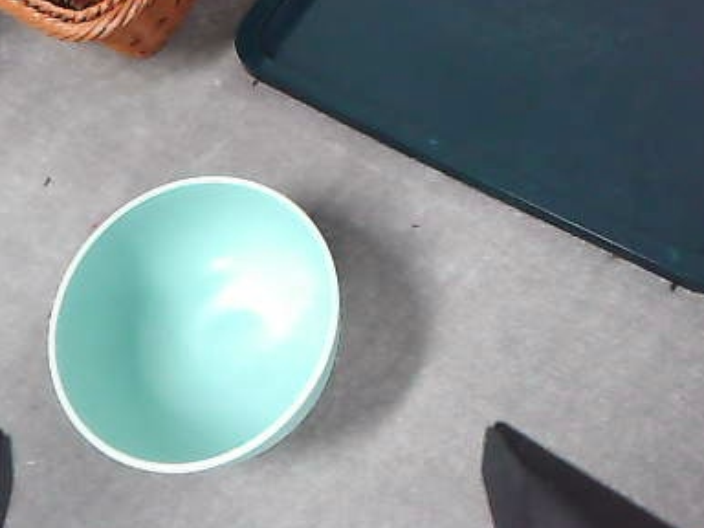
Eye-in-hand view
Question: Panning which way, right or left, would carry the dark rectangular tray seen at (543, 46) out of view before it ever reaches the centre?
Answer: left

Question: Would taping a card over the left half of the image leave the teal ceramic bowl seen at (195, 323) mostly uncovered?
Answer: no

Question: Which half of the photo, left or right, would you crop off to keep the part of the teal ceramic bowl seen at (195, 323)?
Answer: right

